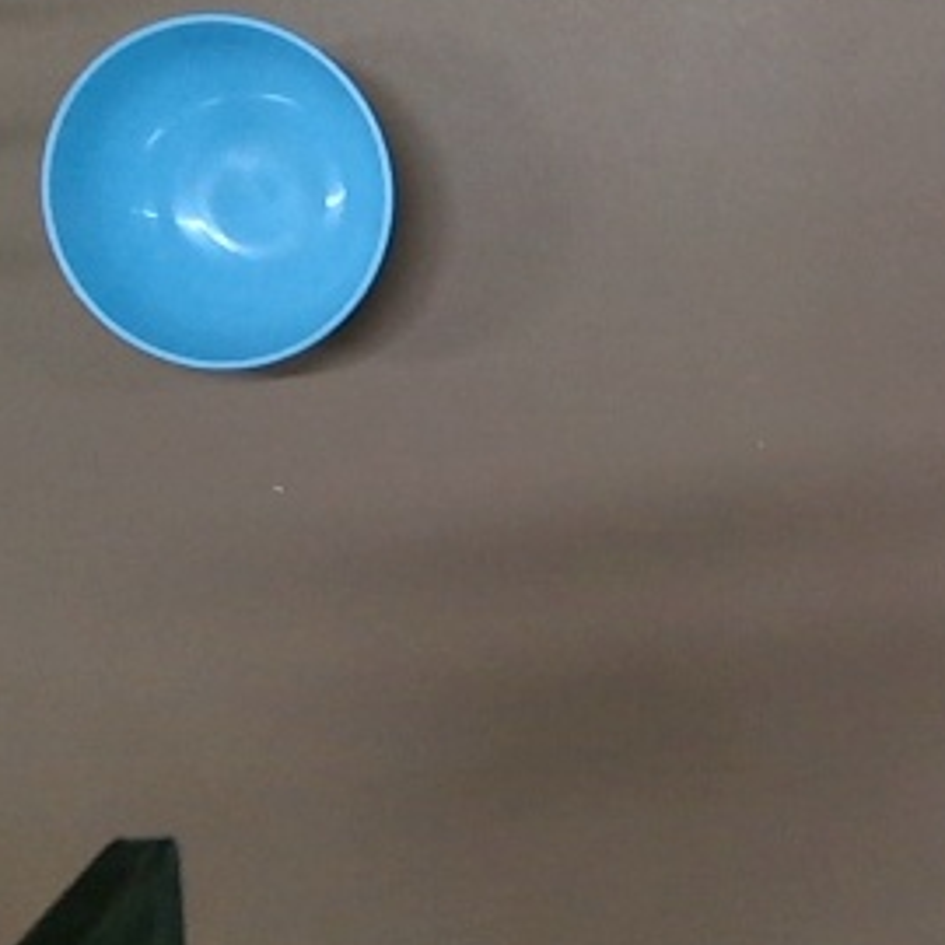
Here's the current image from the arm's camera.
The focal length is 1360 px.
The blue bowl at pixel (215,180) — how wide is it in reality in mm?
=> 132 mm
